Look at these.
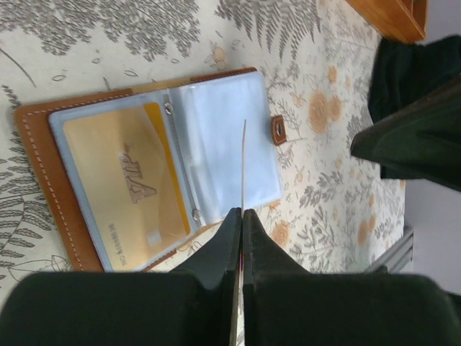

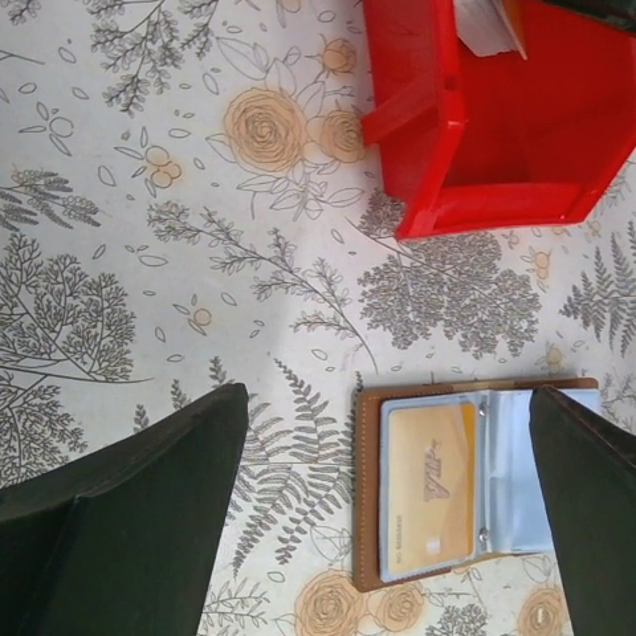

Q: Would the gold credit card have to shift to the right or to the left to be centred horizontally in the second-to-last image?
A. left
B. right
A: B
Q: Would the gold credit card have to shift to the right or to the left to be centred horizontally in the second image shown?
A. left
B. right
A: A
